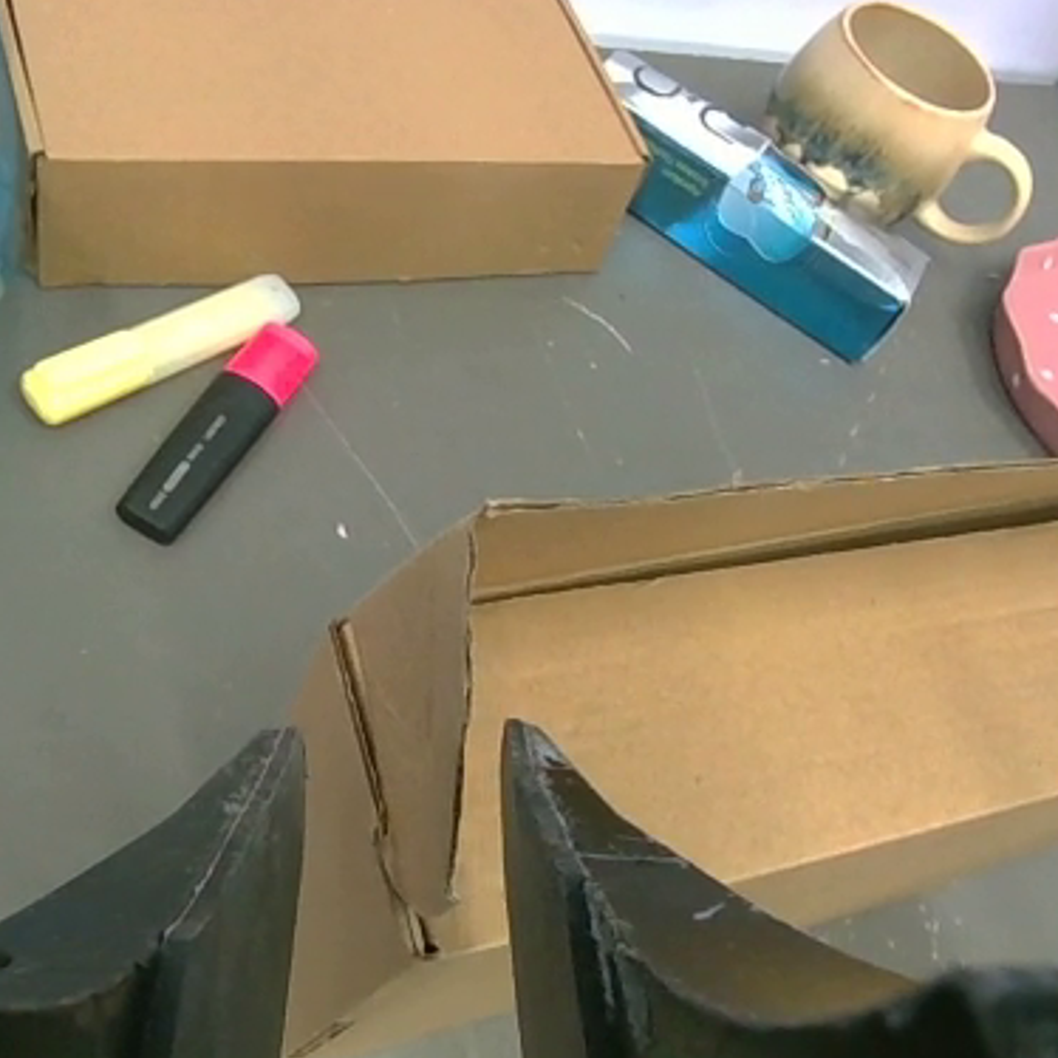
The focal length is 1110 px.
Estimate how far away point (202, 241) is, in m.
0.439
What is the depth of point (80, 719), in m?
0.359
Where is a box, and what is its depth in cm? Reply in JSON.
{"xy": [850, 691], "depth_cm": 21.6}
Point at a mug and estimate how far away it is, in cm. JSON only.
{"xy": [881, 106], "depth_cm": 51.5}
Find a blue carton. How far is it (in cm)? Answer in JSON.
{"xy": [719, 190], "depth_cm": 53.2}
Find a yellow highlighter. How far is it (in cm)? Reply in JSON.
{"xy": [114, 366], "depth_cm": 40.9}
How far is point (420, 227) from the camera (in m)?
0.467
